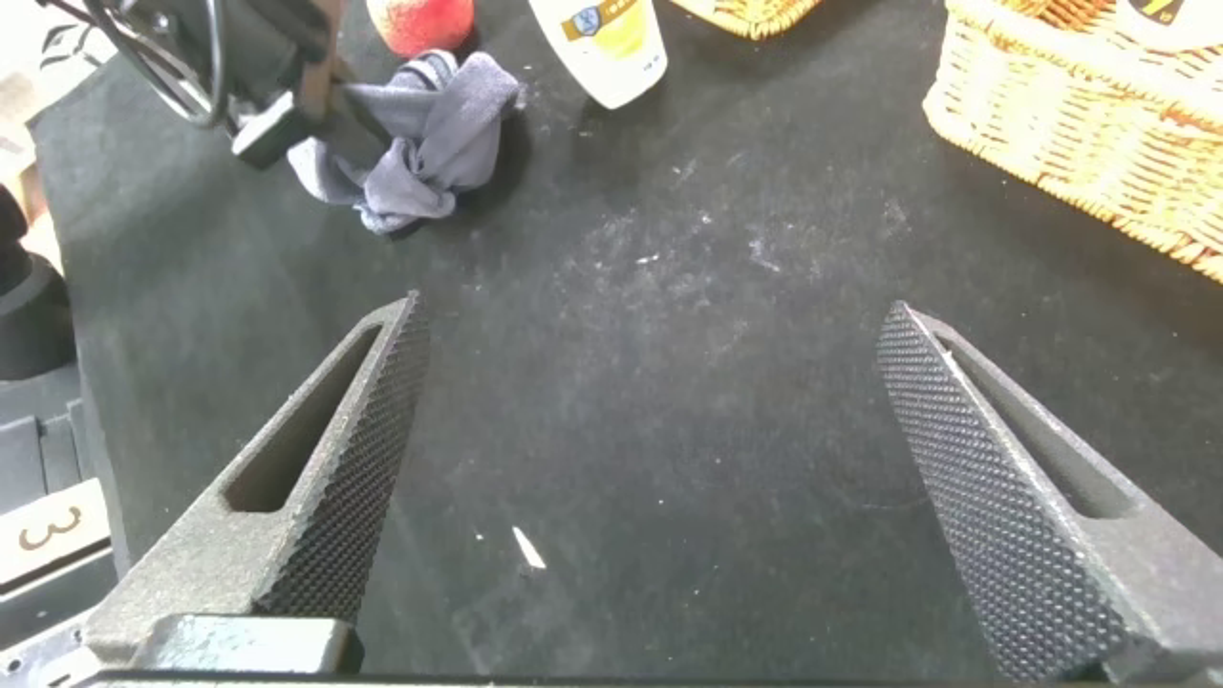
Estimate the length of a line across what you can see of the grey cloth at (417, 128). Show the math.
Physical size: about 11.5 cm
Edge pixels: (355, 207), (479, 51)
Apparent size = sqrt((479 - 355)^2 + (207 - 51)^2) = 199 px
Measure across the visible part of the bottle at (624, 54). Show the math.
Physical size: about 6.2 cm
Edge pixels: (558, 54), (665, 54)
Apparent size = 665 - 558 = 107 px
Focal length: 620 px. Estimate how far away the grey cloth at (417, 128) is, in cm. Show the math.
Depth = focal length * physical size / apparent size = 620 * 11.5 / 199 = 35.8 cm
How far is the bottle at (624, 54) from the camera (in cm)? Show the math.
Depth = focal length * physical size / apparent size = 620 * 6.2 / 107 = 35.9 cm
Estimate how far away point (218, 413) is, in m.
0.363
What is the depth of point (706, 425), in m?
0.268
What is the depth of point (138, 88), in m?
0.570
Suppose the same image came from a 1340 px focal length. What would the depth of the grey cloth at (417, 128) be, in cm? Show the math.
Depth = focal length * physical size / apparent size = 1340 * 11.5 / 199 = 77.4 cm
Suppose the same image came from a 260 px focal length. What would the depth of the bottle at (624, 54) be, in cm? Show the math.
Depth = focal length * physical size / apparent size = 260 * 6.2 / 107 = 15.1 cm
